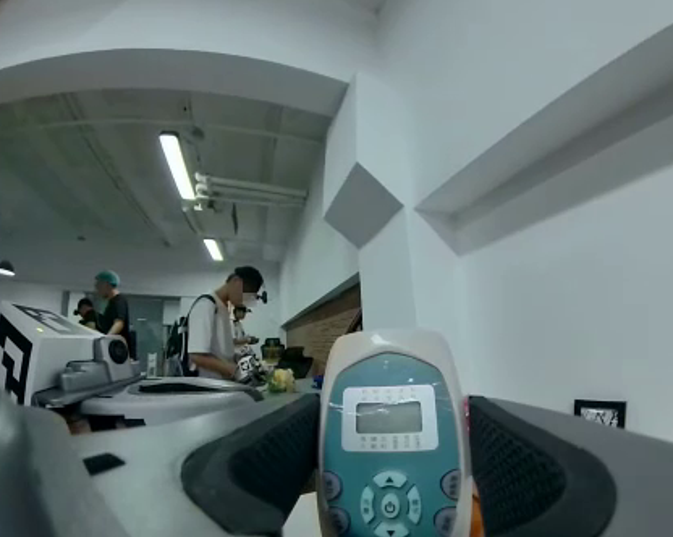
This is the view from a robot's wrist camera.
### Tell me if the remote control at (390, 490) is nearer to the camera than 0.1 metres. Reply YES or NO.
YES.

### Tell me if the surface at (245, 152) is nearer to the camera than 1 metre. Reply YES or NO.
NO.

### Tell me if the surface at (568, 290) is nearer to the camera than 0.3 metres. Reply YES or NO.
NO.

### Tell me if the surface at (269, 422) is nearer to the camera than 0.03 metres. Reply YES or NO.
NO.

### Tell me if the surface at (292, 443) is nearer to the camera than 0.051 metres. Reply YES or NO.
NO.

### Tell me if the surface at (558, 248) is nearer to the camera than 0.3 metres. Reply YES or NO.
NO.

